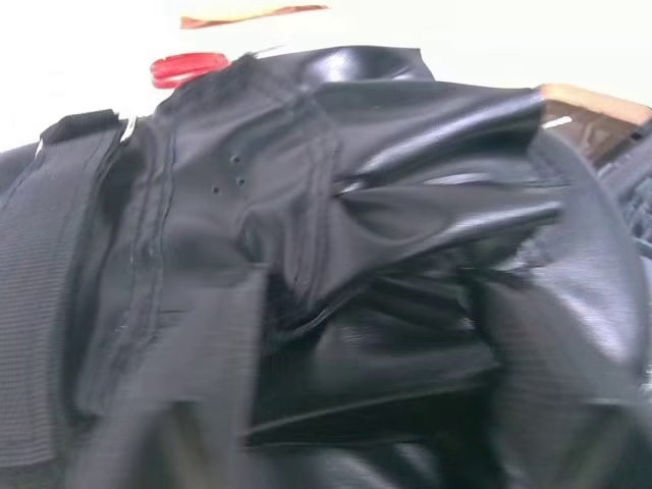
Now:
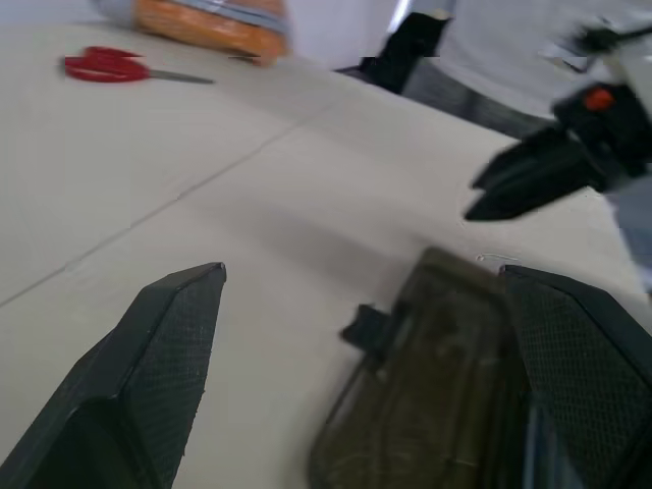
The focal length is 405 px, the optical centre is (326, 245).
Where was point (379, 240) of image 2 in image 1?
hidden
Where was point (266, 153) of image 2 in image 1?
hidden
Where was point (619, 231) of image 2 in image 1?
out of view
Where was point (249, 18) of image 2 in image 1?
out of view
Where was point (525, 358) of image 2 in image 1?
on the gripper
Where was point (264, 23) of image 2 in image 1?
out of view
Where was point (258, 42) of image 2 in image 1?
out of view
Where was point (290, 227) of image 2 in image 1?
hidden
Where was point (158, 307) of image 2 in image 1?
on the gripper
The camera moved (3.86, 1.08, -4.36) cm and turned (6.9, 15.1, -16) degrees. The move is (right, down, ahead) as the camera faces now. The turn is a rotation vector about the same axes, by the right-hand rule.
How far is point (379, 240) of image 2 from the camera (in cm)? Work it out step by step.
Match in image 1: hidden, so can't triangulate
Estimated depth ~ 31.3 cm
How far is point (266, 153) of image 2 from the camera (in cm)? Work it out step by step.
Match in image 1: hidden, so can't triangulate
Estimated depth ~ 38.9 cm
